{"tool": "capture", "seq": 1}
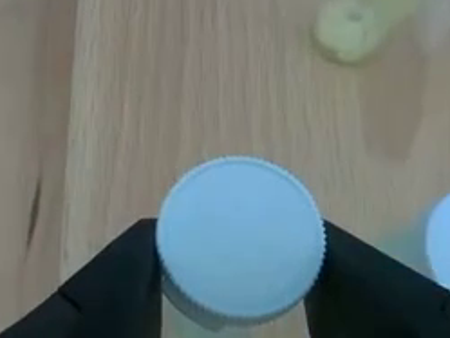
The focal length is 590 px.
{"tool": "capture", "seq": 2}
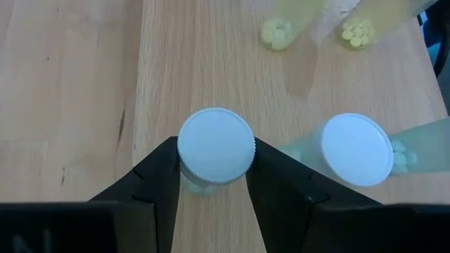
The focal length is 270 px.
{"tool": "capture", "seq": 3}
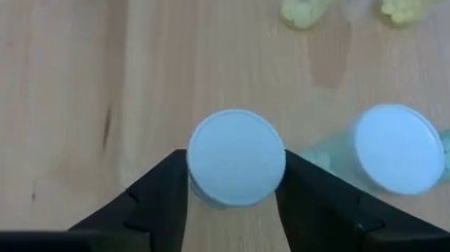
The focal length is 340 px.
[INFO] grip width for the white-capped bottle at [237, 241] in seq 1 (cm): 2.6
